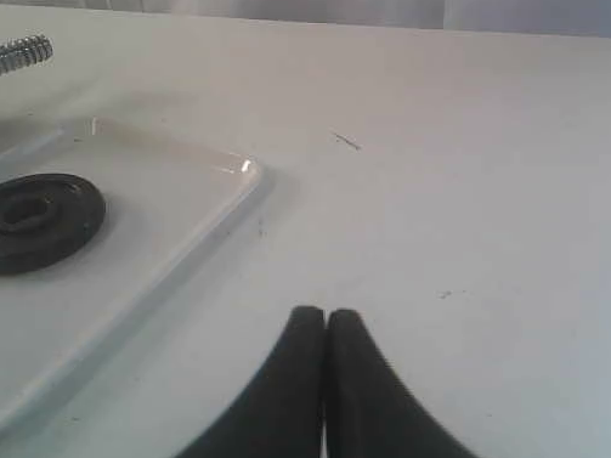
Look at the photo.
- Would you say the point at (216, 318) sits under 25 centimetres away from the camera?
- No
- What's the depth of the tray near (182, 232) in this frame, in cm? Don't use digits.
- Forty centimetres
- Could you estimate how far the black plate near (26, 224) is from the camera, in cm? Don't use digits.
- Thirty-nine centimetres
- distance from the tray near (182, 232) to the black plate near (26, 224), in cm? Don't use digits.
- Ten centimetres
